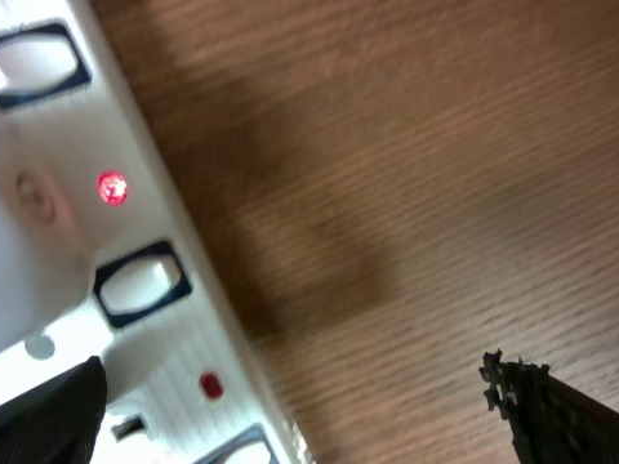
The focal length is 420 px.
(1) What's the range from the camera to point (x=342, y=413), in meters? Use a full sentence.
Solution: Relative to the camera, point (x=342, y=413) sits at a depth of 0.13m.
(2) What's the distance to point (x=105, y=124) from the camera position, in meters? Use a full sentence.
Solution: Point (x=105, y=124) is at a depth of 0.10m.
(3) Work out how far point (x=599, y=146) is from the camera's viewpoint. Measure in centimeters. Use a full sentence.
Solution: Relative to the camera, point (x=599, y=146) sits at a depth of 12cm.
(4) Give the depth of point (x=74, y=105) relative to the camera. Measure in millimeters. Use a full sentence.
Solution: The distance from the camera to point (x=74, y=105) is 93mm.
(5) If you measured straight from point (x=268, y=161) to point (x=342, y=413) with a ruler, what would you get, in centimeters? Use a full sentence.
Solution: A string stretched from point (x=268, y=161) to point (x=342, y=413) would measure 8cm.
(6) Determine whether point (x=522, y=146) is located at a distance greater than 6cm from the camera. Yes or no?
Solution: Yes
